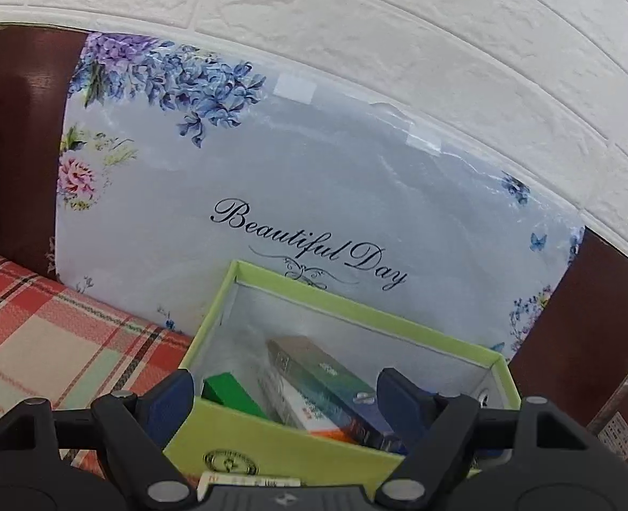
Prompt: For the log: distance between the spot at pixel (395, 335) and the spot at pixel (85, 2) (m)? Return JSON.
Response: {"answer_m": 0.421}

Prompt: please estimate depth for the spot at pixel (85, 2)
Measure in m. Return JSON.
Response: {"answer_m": 0.265}

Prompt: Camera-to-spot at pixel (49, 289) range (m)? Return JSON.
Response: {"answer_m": 0.335}

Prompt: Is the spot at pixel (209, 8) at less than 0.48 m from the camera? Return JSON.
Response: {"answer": true}

